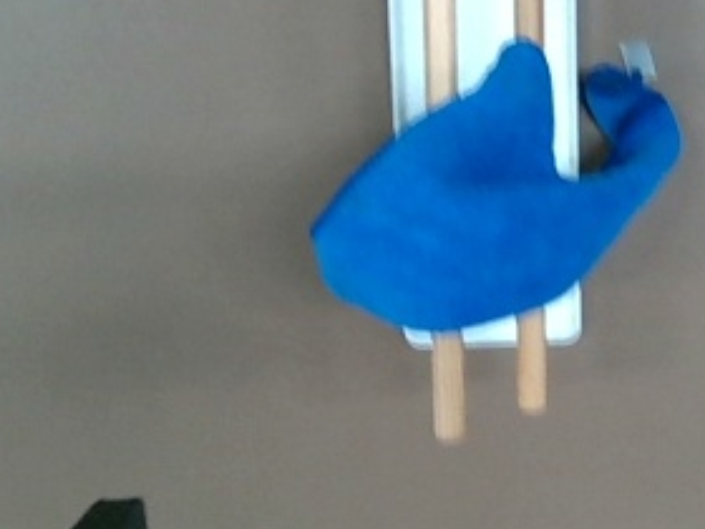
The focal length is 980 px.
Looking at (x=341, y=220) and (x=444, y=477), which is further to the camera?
(x=444, y=477)

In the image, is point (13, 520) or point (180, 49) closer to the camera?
point (180, 49)

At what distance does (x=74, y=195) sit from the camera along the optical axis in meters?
0.602

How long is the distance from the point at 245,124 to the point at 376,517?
0.841 feet

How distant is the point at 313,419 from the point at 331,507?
5.9 centimetres

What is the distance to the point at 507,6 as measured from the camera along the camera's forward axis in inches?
20.91

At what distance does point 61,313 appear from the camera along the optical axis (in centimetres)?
62.2

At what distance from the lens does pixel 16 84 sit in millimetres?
588

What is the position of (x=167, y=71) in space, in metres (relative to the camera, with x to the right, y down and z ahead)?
(-0.105, -0.112, 0.575)

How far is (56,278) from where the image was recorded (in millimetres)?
617

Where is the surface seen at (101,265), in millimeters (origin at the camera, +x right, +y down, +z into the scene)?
(-146, -1, 611)

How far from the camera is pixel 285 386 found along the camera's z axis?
24.32 inches

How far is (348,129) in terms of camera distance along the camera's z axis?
0.570 metres

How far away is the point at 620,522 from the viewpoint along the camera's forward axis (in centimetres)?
61.5

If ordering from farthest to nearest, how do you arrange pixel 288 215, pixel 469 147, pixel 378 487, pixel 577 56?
pixel 378 487
pixel 288 215
pixel 577 56
pixel 469 147

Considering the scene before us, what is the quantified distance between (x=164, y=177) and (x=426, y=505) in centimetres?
25.6

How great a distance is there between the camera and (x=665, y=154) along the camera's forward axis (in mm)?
512

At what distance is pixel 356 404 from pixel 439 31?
0.890 feet

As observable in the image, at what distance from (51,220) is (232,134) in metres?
0.120

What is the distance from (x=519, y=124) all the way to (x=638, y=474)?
0.907 feet

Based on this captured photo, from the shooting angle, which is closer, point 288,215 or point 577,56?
point 577,56

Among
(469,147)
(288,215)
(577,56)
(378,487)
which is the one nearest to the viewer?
(469,147)

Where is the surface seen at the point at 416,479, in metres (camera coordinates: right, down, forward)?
(0.042, 0.132, 0.624)
